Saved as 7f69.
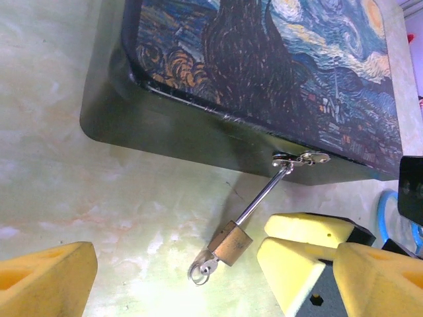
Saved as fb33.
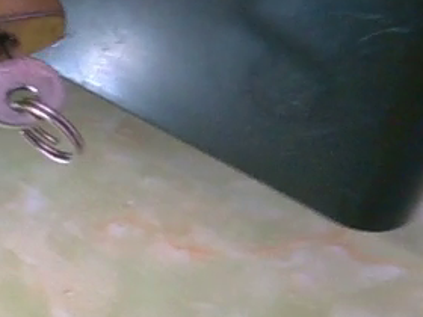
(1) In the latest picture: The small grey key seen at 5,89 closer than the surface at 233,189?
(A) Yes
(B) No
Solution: A
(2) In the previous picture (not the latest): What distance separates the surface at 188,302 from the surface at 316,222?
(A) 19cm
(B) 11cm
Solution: B
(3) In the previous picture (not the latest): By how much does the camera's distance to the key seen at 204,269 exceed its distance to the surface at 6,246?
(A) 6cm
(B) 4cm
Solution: A
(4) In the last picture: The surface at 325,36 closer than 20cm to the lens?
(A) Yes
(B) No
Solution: A
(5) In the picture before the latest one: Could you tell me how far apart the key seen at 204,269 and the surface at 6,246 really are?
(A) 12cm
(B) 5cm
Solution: A
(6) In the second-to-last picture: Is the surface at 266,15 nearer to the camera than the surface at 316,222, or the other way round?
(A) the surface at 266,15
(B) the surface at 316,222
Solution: A
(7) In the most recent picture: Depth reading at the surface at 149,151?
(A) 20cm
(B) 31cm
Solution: A
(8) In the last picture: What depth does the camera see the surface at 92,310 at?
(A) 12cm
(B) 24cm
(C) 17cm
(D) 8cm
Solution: C
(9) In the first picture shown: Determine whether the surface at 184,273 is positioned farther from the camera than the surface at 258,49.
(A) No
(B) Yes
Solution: B
